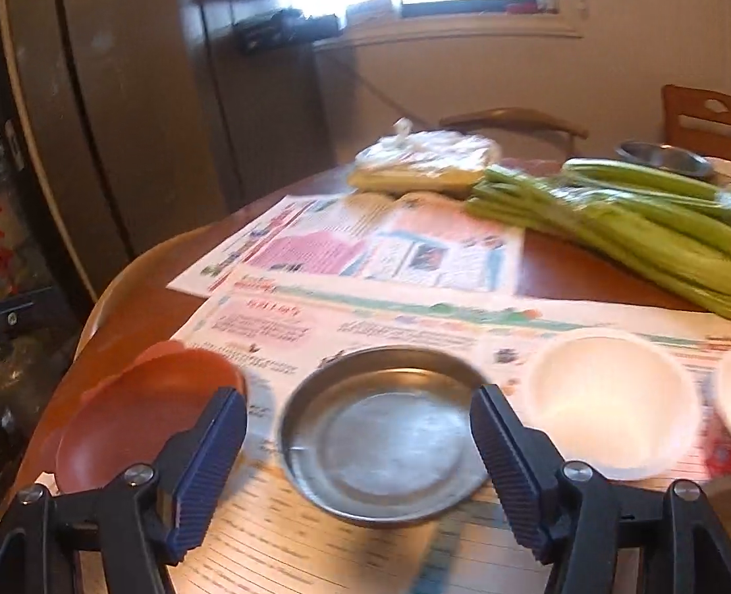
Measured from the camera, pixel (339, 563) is 7.0 inches away.
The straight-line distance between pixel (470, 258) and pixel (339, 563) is 12.4 inches.
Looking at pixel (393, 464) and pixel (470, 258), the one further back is pixel (470, 258).
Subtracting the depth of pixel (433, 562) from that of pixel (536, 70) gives 35.5 inches.
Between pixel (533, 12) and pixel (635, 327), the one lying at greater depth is pixel (533, 12).
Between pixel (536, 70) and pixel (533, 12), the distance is 8.1 inches.
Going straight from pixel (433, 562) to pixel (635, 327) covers 9.7 inches.
